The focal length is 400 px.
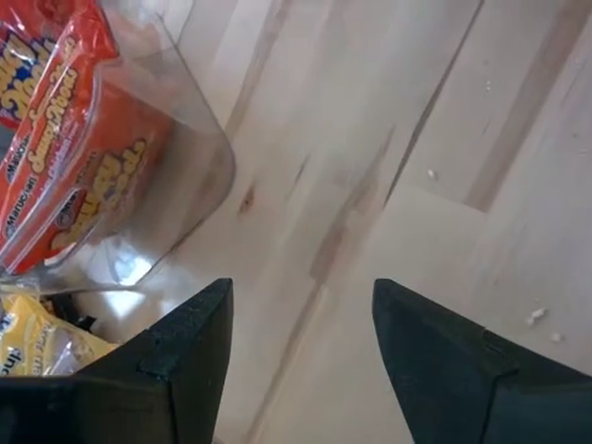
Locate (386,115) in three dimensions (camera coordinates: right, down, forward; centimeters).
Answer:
(4.7, -5.5, 21.2)

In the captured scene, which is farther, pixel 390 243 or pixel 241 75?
pixel 241 75

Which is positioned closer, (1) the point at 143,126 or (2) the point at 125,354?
(2) the point at 125,354

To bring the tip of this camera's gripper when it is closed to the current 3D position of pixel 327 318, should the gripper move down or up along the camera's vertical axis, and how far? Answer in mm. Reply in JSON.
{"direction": "down", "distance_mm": 29}

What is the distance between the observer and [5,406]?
0.111ft

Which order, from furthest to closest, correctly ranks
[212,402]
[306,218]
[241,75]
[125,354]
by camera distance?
1. [241,75]
2. [306,218]
3. [212,402]
4. [125,354]

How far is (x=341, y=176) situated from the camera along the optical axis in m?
0.218

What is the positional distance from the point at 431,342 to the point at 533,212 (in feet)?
0.388

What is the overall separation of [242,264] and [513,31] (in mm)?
181

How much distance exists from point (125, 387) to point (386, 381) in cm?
16.2

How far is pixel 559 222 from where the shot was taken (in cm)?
16.3

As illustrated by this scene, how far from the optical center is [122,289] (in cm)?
30.0

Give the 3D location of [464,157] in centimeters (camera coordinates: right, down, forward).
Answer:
(7.6, -2.9, 18.7)

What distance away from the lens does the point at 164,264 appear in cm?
28.1

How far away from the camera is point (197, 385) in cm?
7.2

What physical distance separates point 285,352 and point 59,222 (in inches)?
5.76

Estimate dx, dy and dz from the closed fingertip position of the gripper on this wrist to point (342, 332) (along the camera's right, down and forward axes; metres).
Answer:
(0.021, 0.035, 0.090)

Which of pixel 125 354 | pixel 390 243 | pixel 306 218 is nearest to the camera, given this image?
pixel 125 354

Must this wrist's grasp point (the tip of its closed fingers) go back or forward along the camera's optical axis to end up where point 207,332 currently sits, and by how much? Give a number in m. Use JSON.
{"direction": "back", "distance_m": 0.032}

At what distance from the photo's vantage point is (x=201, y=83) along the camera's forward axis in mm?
298

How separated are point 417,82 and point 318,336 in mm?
138

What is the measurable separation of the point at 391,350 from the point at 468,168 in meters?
0.119

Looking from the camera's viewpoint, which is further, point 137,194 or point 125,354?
point 137,194

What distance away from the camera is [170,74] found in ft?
1.046

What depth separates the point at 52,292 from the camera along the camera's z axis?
0.258 m

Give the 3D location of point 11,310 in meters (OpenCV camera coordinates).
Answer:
(-0.206, 0.064, 0.272)

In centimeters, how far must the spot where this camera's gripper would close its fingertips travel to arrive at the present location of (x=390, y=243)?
9.8
